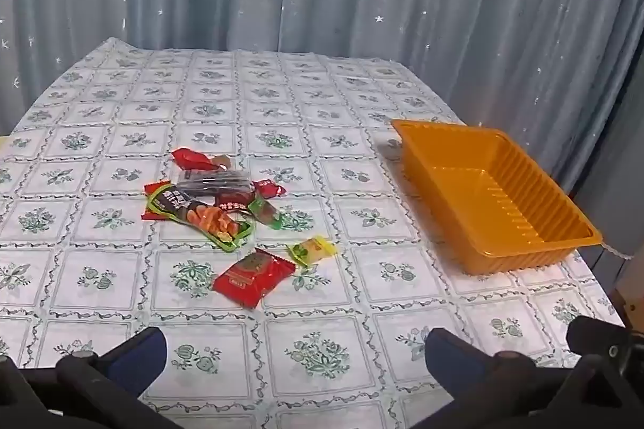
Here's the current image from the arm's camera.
<question>Tell me the distance between the camera and the small yellow-green packet at (x=313, y=250). [cm] Answer in JSON.</question>
<answer>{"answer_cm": 40.3}</answer>
<question>Of the orange tray and the red packet at (x=260, y=271), which one is farther from the camera? Answer in JSON.</question>
<answer>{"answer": "orange tray"}</answer>
<question>Does the red packet at (x=260, y=271) have a width larger than 2 cm? Answer in JSON.</question>
<answer>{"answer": true}</answer>
<question>How far apart, point to point, are the small yellow-green packet at (x=313, y=250) and the orange tray at (x=502, y=213) in cm? Answer in JSON.</question>
<answer>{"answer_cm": 30.1}</answer>
<question>What is the real-world size of the red packet at (x=260, y=271) at its longest in cm? Answer in JSON.</question>
<answer>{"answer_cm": 5.8}</answer>
